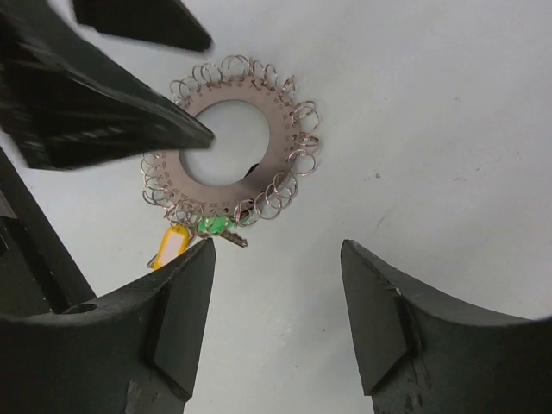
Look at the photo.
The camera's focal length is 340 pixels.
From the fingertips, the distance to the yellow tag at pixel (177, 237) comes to 17.6 centimetres.
